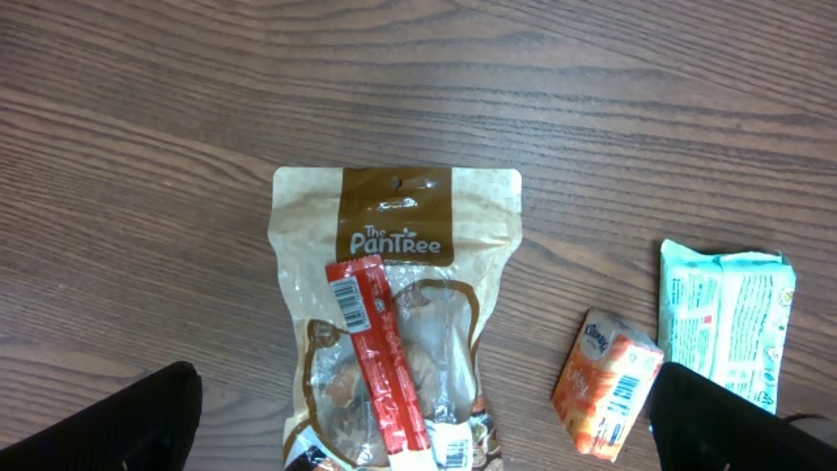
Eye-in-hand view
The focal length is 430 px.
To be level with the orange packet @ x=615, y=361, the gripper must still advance 11.4 cm.
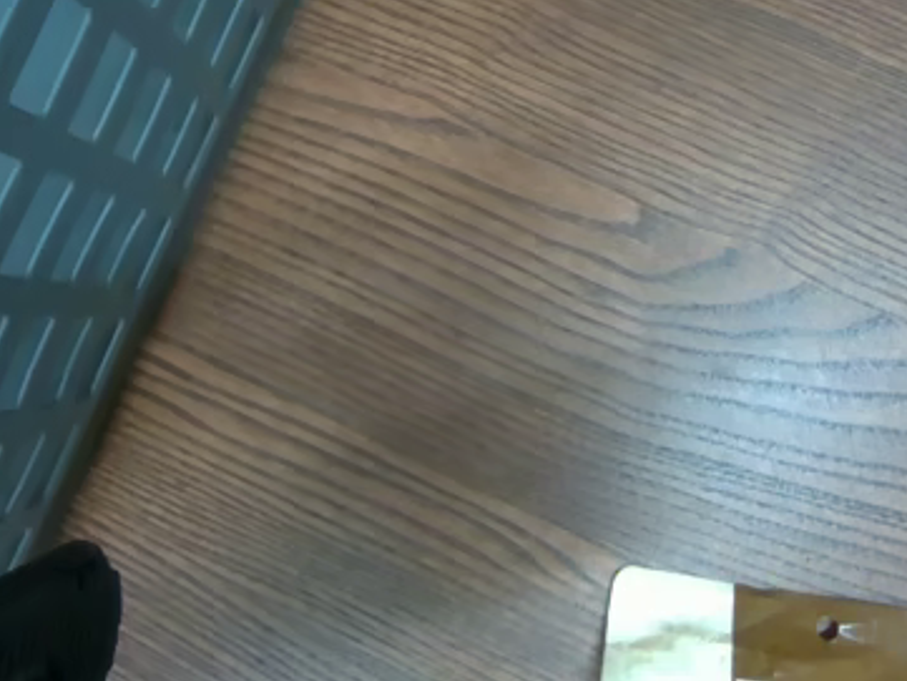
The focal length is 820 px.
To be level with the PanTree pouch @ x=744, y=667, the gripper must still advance 12.6 cm.
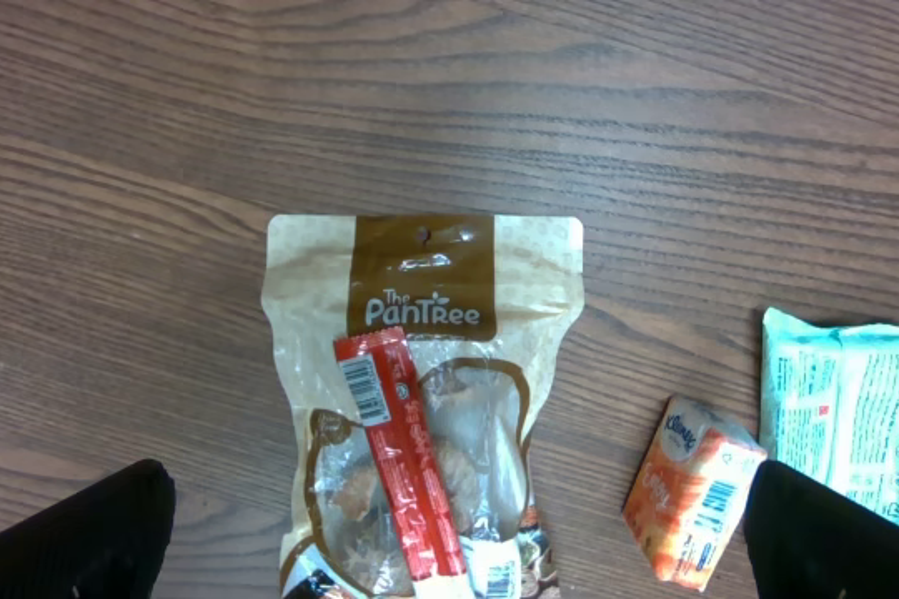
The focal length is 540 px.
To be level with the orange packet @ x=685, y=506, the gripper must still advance 10.7 cm.
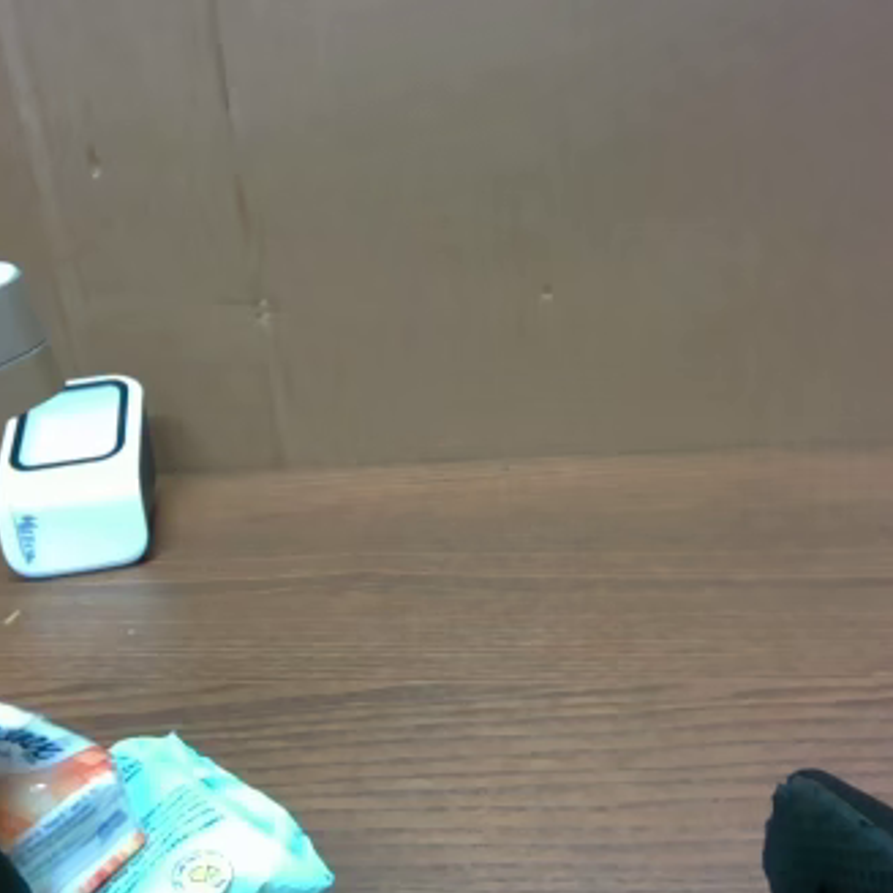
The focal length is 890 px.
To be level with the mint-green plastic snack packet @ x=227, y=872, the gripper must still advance 6.5 cm.
